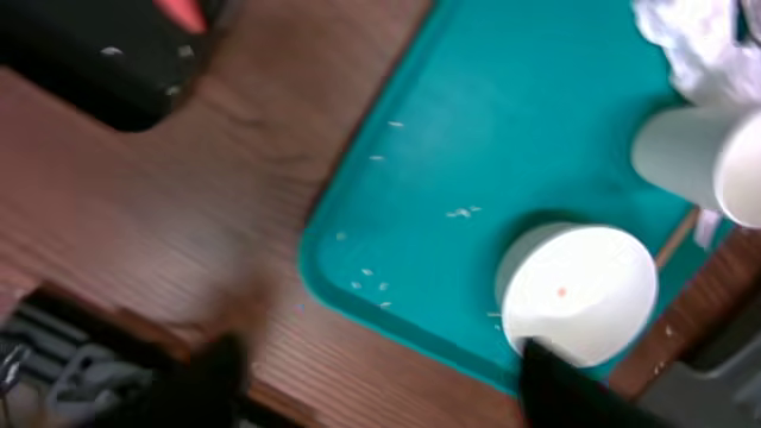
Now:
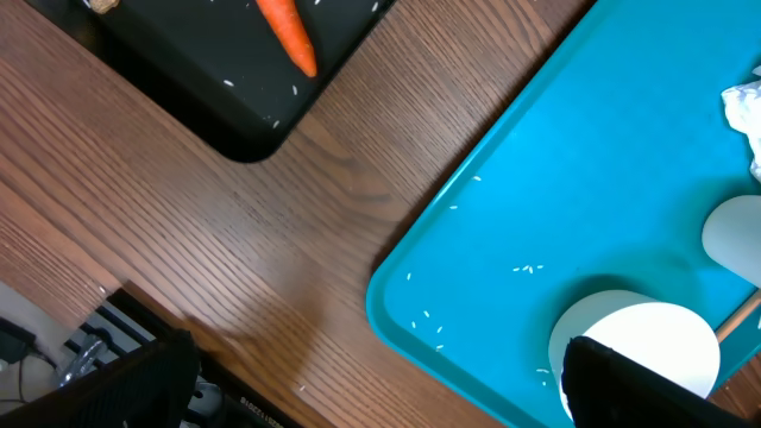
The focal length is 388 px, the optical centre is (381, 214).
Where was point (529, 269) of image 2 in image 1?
[464, 213]
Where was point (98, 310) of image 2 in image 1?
[17, 313]
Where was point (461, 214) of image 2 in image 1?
[385, 165]
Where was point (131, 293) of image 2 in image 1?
[50, 291]
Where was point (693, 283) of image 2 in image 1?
[629, 207]
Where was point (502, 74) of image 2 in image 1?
[404, 11]
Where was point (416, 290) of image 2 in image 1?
[352, 249]
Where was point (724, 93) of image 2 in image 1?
[636, 6]
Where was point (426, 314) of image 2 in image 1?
[366, 272]
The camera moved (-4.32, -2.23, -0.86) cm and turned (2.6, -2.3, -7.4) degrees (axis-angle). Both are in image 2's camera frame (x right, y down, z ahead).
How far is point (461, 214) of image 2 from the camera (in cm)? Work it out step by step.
Same point in image 1: (385, 165)
Lens distortion: small
Without the rotation = (385, 165) rotated by (-2.6, 2.3, 7.4) degrees = (406, 185)
Disparity in x = 406 - 461 = -55 px
Pixels from centre = 406 - 381 = 25 px
Depth = (focal length * move right - pixels from centre * move ahead) / disparity = (388 * (-4.32) - 25 * (-0.86)) / (-55) = (-1676.16 - (-21.5)) / (-55) = -1654.66 / (-55) = 30.1 cm
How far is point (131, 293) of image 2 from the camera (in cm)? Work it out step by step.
Same point in image 1: (50, 291)
Lens distortion: small
Without the rotation = (50, 291) rotated by (-2.6, 2.3, 7.4) degrees = (66, 265)
Disparity in x = 66 - 131 = -65 px
Pixels from centre = 66 - 381 = -315 px
Depth = (focal length * move right - pixels from centre * move ahead) / disparity = (388 * (-4.32) - (-315) * (-0.86)) / (-65) = (-1676.16 - 270.9) / (-65) = -1947.06 / (-65) = 30.0 cm
